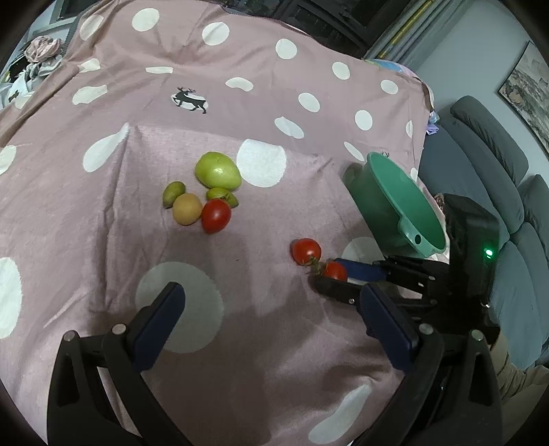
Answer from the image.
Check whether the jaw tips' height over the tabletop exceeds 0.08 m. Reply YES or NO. NO
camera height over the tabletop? It's 0.159 m up.
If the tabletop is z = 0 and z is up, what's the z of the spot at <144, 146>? Its height is 0.018 m.
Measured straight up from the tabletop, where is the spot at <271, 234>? Its height is 0.000 m.
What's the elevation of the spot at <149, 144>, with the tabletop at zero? Its height is 0.018 m.
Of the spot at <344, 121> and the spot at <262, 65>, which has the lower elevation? It's the spot at <344, 121>.
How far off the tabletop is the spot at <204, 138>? It's 0.024 m up.
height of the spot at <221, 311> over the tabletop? Its height is 0.000 m.
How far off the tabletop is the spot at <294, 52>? Its height is 0.127 m.
